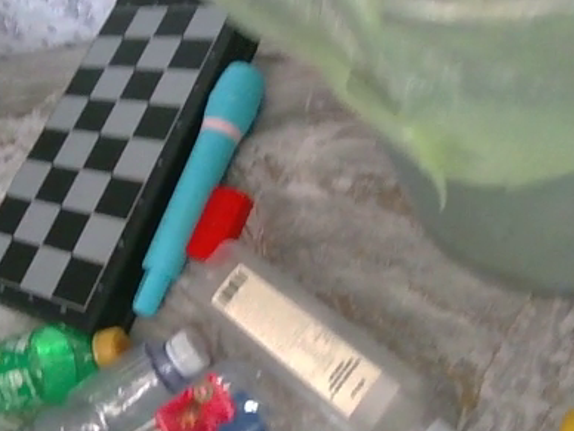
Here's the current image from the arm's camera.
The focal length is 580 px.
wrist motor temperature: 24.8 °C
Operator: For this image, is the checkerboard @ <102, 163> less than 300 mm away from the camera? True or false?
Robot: False
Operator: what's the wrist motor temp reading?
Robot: The wrist motor temperature is 24.8 °C.
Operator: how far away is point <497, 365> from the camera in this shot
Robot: About 371 mm from the camera.
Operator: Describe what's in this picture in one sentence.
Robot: A black and grey checkerboard, a long turquoise object, a small red item and several plastic bottles lie on a grey-brown marbled surface, with a blurry pale green film-like shape over a rounded grey object at the right.
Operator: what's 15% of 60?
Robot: 15% of 60 is 9.
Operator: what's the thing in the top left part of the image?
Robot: a checkerboard
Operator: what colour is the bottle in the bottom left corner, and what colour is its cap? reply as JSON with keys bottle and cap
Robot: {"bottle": "green", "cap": "orange"}
